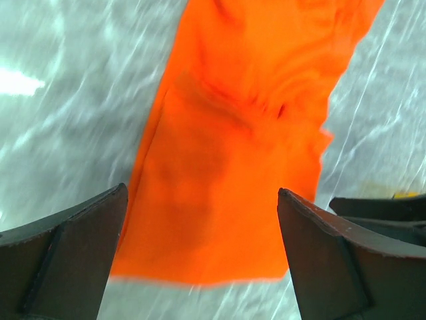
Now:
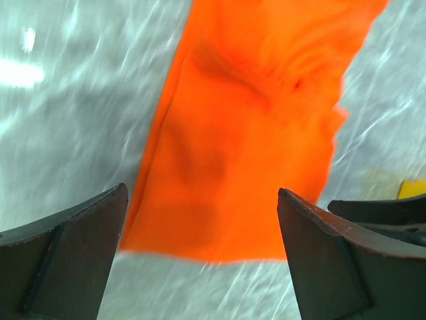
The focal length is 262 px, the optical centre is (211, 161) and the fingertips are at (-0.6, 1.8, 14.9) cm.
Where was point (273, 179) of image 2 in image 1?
[261, 199]
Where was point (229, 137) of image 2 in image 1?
[215, 163]
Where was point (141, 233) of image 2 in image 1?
[129, 255]
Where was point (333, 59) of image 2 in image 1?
[318, 82]
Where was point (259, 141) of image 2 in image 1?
[245, 165]
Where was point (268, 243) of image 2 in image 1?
[257, 263]
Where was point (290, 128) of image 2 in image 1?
[275, 151]
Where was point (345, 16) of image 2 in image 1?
[329, 40]
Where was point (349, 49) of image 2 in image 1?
[333, 72]
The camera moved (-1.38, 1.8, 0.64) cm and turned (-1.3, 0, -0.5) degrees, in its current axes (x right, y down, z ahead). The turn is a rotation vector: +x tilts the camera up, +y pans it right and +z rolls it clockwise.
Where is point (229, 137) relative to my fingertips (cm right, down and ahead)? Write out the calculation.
Same point in image 1: (215, 163)
Lens distortion: small
Corrected for the turn = (215, 163) rotated by (1.3, 0, 0.5) degrees = (215, 157)
Parallax in y = 157 - 137 = 20 px
Pixels from centre = 157 - 161 = -4 px
Depth = (focal length · move down - pixels from centre · move ahead) / parallax = (262 · 1.8 - (-4) · 0.64) / 20 = (471.6 - (-2.56)) / 20 = 474.16 / 20 = 23.7 cm
Right of the camera = (x - centre x) · depth / focal length = (229 - 211) · 23.7 / 262 = 1.6 cm
Down from the camera = (y - centre y) · depth / focal length = (137 - 161) · 23.7 / 262 = -2.2 cm
From the fingertips = (right, down, depth) - fingertips = (1.6, -2.2, 23.7) - (-0.6, 1.8, 14.9) = (2.2, -4.0, 8.8) cm
Would closing now pinch that exact spot? no
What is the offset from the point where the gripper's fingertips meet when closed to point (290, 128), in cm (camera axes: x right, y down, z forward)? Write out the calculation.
Same point in image 1: (275, 151)
Lens distortion: small
Corrected for the turn = (275, 151) rotated by (1.3, 0, 0.5) degrees = (275, 146)
Parallax in y = 146 - 128 = 18 px
Pixels from centre = 146 - 161 = -15 px
Depth = (focal length · move down - pixels from centre · move ahead) / parallax = (262 · 1.8 - (-15) · 0.64) / 18 = (471.6 - (-9.6)) / 18 = 481.2 / 18 = 26.7 cm
Right of the camera = (x - centre x) · depth / focal length = (290 - 211) · 26.7 / 262 = 8.1 cm
Down from the camera = (y - centre y) · depth / focal length = (128 - 161) · 26.7 / 262 = -3.4 cm
From the fingertips = (right, down, depth) - fingertips = (8.1, -3.4, 26.7) - (-0.6, 1.8, 14.9) = (8.7, -5.2, 11.8) cm
Would closing now pinch that exact spot? no
